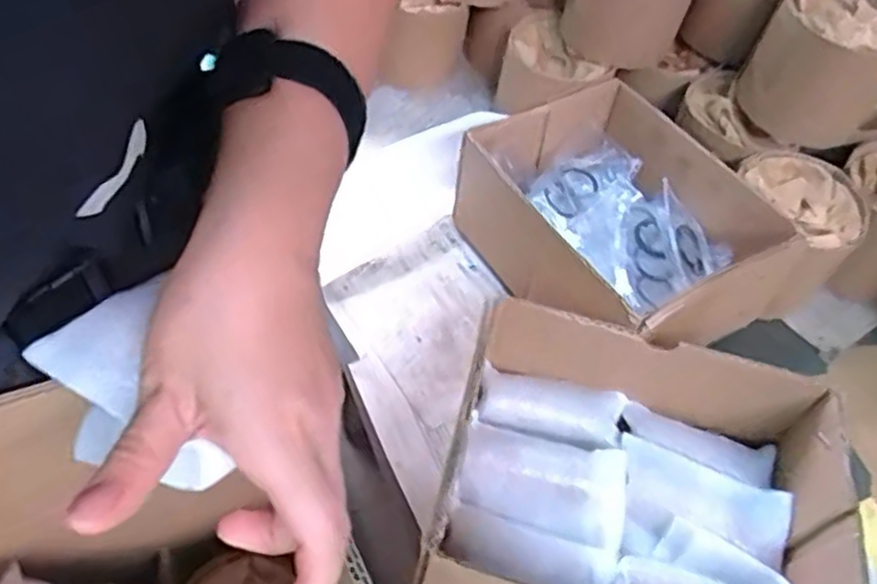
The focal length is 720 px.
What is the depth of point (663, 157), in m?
0.465
